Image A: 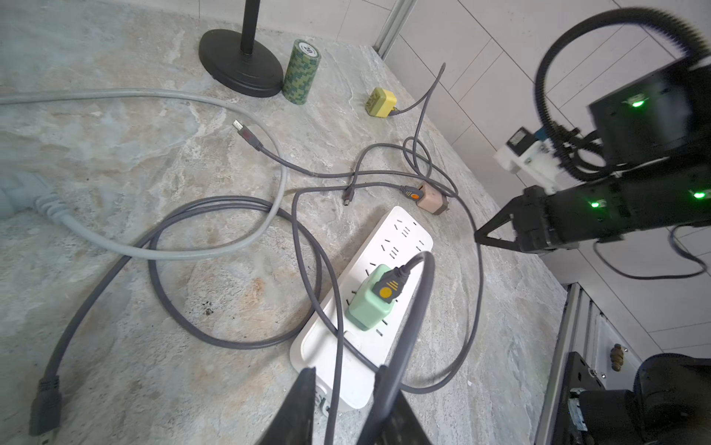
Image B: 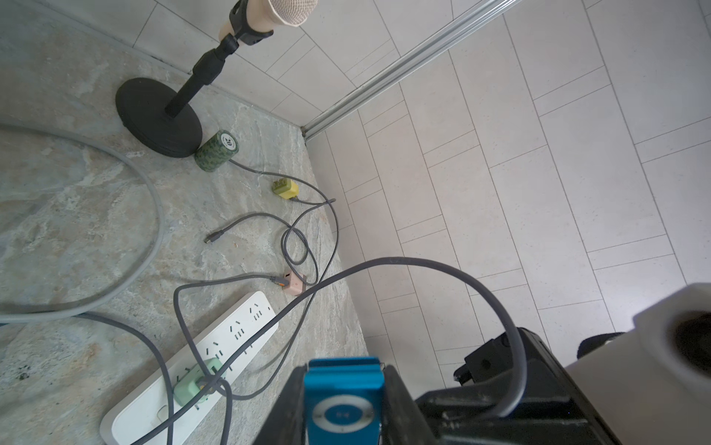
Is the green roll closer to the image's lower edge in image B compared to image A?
Yes
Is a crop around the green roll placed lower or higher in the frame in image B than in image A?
Lower
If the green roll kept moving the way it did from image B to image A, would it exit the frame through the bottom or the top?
The top
